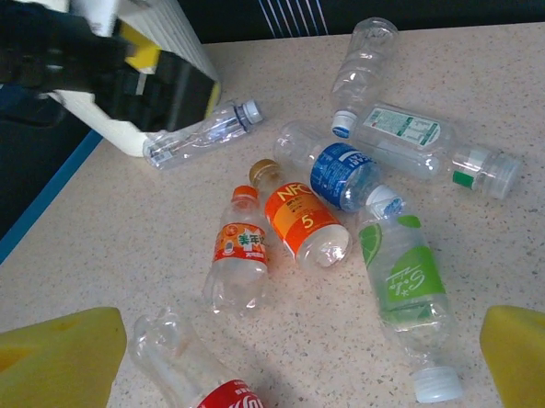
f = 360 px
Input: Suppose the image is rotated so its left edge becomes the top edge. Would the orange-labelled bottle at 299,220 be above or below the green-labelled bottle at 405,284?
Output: above
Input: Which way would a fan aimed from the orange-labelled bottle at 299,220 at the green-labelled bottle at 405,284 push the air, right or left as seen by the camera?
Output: right
